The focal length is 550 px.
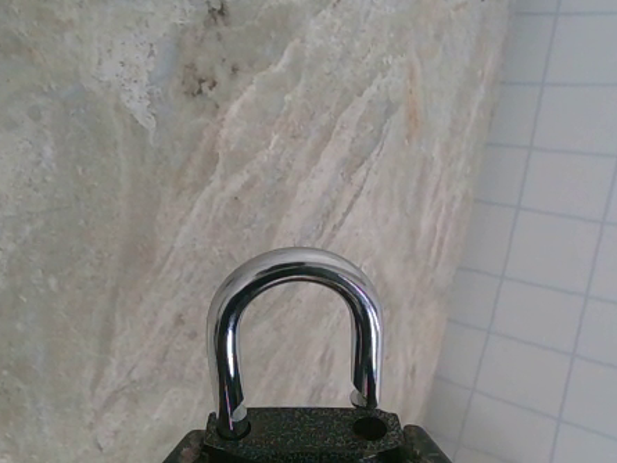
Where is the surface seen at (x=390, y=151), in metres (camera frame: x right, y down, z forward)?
(0.058, -0.056, 0.395)

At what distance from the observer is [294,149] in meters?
0.304

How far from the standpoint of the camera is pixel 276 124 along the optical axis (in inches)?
11.37

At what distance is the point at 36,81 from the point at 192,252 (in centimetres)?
10.0

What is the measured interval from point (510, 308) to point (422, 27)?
0.340 m

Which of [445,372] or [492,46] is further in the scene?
[445,372]

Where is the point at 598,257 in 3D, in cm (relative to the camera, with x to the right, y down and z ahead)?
(29.9, 2.7, 56.6)

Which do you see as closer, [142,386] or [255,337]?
[142,386]

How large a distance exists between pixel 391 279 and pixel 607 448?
1.039 feet

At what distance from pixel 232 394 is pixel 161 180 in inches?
6.19

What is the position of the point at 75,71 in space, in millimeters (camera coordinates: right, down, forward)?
(-83, -57, 194)

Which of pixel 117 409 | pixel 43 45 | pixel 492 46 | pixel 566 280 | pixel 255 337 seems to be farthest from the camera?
pixel 566 280

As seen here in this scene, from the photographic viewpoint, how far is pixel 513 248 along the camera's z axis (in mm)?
612

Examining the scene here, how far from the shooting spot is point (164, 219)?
237 millimetres

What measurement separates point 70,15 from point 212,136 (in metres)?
0.080

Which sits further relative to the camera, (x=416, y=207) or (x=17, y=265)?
(x=416, y=207)

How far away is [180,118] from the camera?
236 mm

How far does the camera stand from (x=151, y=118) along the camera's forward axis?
0.734 feet

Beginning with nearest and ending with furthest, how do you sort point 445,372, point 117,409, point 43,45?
1. point 43,45
2. point 117,409
3. point 445,372

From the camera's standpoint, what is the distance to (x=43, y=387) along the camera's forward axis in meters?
0.201

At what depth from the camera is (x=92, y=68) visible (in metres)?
0.199

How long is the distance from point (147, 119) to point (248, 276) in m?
0.150

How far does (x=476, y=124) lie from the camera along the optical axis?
52.6 cm
